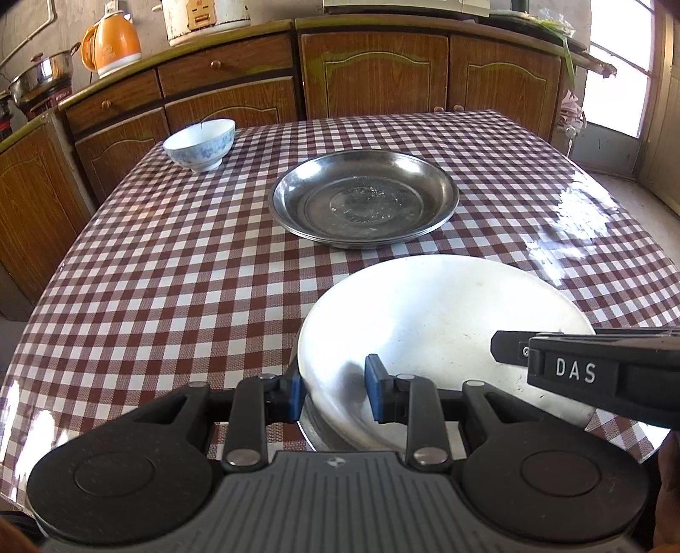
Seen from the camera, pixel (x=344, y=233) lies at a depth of 12.8 in.
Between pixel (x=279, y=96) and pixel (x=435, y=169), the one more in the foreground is pixel (x=435, y=169).
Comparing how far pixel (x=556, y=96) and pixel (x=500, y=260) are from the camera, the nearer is pixel (x=500, y=260).
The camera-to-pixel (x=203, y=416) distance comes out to 3.2 in.
